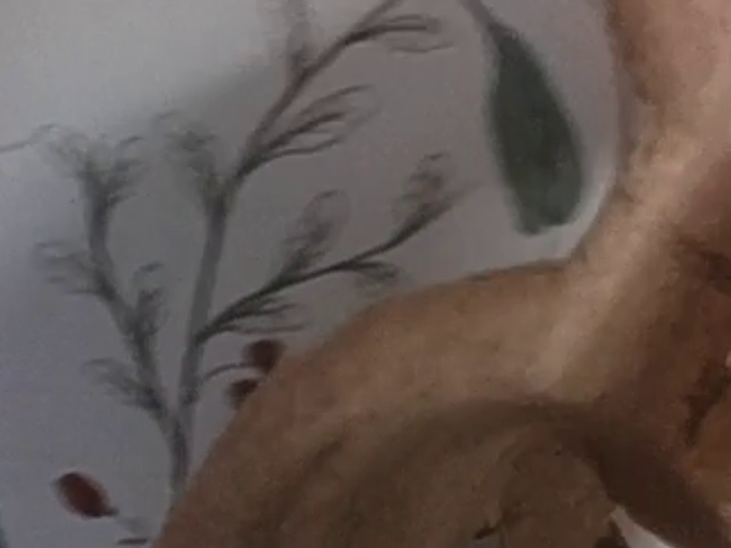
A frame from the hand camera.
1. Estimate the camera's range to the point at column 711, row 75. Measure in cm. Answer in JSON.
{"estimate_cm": 10.8}
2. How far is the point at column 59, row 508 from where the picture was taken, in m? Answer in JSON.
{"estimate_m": 0.103}
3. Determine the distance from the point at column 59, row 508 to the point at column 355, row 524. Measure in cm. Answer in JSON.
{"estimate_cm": 4.5}
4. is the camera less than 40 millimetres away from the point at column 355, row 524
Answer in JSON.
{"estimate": false}
